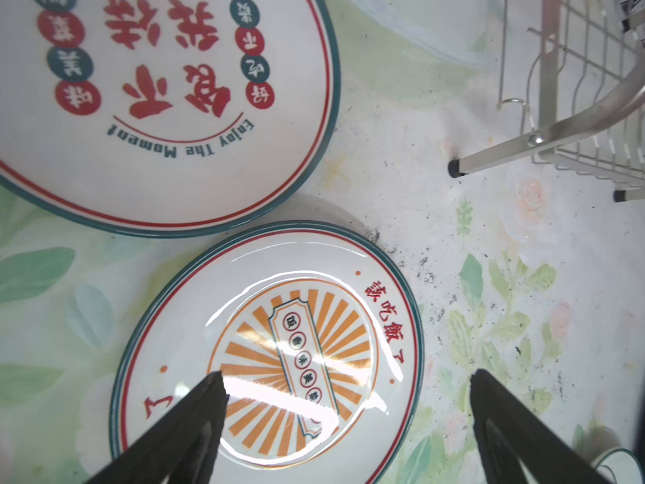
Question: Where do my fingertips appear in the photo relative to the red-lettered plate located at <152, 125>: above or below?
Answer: below

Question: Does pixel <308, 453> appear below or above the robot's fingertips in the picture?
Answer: below

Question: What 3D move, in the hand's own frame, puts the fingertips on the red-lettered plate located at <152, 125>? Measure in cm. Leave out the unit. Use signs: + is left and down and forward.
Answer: 11.3, -6.9, 10.8

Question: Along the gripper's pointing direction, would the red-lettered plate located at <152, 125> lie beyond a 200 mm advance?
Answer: no

